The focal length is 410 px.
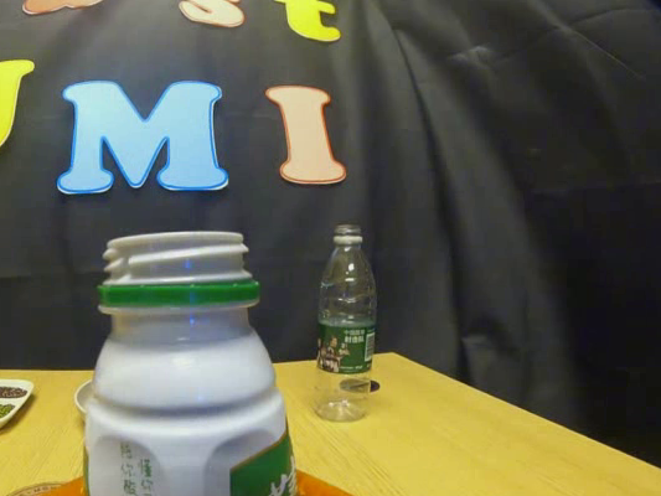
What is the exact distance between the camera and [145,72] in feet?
2.336

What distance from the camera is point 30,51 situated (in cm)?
59.4

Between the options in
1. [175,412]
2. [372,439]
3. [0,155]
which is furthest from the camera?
[0,155]

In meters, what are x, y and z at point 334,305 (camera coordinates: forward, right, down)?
(0.411, 0.005, 0.066)

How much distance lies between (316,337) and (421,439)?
1.611 feet

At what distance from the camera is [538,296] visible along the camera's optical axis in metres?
0.852

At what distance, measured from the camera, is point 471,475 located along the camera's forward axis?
277 millimetres

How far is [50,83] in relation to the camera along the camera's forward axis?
61.3 centimetres

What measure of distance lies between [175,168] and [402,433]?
63.8 centimetres

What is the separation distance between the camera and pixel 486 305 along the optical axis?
2.933 feet

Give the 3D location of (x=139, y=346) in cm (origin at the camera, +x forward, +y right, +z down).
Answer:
(7.7, -4.0, 2.4)

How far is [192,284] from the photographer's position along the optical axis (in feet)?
0.265

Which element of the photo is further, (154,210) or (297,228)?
(297,228)

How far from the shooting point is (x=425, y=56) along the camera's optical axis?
1021mm

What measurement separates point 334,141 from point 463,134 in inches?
13.60

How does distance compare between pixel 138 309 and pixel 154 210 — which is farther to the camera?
pixel 154 210

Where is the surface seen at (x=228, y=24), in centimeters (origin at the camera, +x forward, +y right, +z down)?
(82.2, -18.0, -62.6)

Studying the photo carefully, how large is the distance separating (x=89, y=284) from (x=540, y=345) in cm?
95.7

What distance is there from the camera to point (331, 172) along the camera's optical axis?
0.887m

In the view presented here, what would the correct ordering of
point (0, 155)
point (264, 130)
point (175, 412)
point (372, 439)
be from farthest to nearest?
1. point (264, 130)
2. point (0, 155)
3. point (372, 439)
4. point (175, 412)

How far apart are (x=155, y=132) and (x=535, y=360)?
3.194 ft

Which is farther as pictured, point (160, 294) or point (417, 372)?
point (417, 372)

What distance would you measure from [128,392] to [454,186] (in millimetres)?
974
